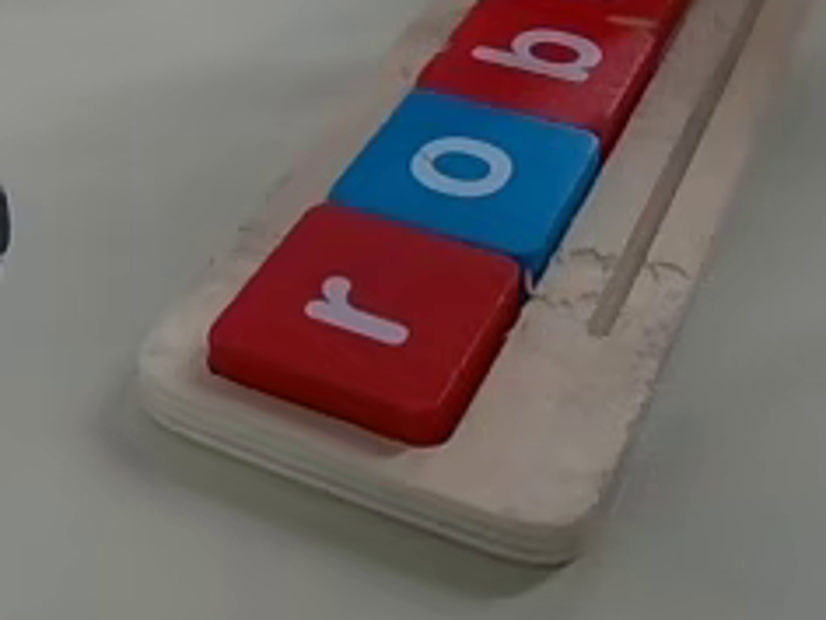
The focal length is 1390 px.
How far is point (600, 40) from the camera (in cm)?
23.6
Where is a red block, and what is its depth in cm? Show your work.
Position in the image: (372, 324)
Endpoints: (253, 278), (490, 363)
Size in the image = sqrt((490 - 253)^2 + (363 - 278)^2) = 252 px
Actual size ≈ 3.4 cm
Depth = focal length * actual size / size in the image = 1390 * 3.4 / 252 = 18.8 cm
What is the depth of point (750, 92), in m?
0.237
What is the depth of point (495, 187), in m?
0.203
